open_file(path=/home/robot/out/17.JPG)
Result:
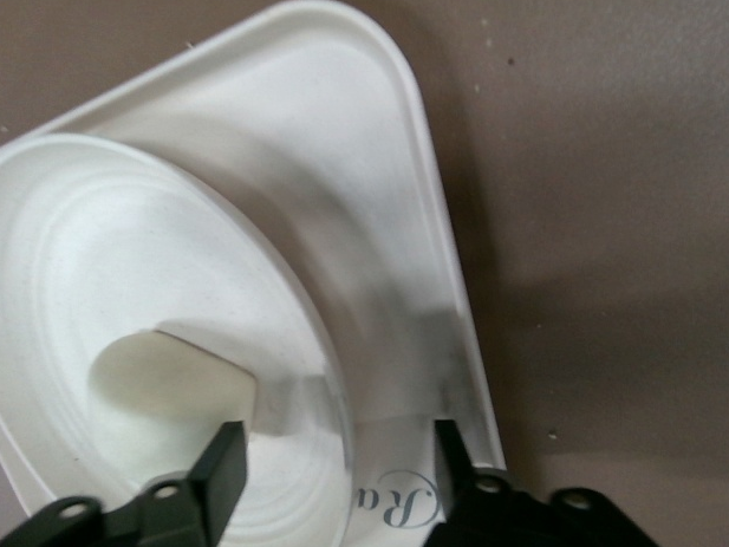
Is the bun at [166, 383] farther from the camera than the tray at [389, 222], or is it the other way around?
That's the bun.

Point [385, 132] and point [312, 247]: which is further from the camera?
Point [312, 247] is farther.

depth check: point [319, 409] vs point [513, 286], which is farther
Looks like point [319, 409].

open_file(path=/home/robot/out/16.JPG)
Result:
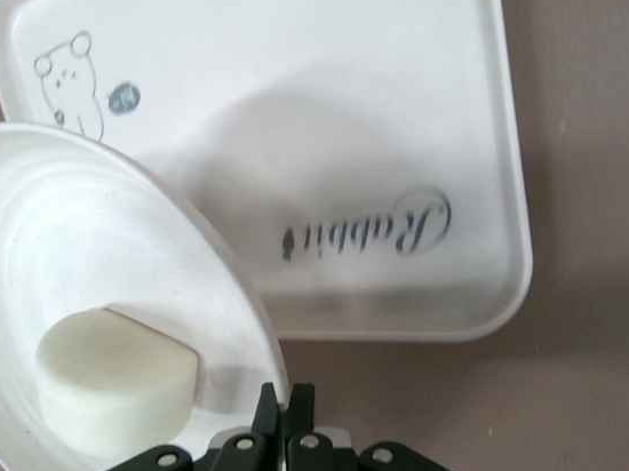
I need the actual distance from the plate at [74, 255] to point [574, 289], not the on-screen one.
The distance is about 20.9 cm.

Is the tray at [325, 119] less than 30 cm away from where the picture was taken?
Yes

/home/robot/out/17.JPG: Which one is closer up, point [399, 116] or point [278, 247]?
The nearer one is point [399, 116].

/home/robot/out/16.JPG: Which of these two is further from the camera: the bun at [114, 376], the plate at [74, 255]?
That's the plate.

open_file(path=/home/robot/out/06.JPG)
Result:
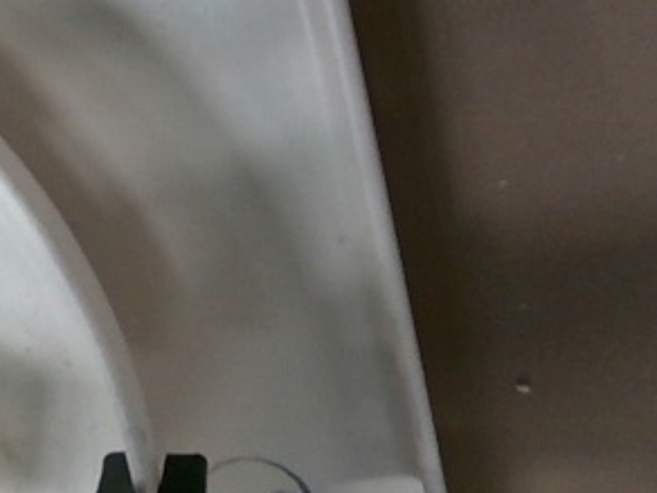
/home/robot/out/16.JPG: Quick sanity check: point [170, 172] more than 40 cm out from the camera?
No

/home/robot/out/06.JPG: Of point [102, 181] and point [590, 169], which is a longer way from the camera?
Point [102, 181] lies farther out.

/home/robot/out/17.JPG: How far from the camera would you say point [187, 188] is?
Its depth is about 16.6 cm.

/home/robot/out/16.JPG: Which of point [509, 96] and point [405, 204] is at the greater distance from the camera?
My answer is point [405, 204].

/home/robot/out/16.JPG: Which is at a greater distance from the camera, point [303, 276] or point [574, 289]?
Probably point [303, 276].

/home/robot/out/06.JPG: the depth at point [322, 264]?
The depth is 15.9 cm.

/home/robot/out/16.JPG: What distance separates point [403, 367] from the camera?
About 21.3 cm from the camera.

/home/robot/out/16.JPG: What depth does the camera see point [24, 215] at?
It's 19.1 cm away.

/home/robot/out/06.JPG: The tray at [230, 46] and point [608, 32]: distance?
About 5.9 cm, straight-line.

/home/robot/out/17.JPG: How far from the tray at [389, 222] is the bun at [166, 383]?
Roughly 9.9 cm.

